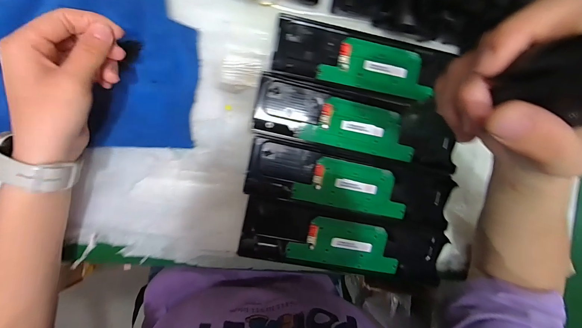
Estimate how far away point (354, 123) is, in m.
0.326
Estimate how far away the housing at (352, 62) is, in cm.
33.0
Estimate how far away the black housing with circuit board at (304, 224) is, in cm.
34.1
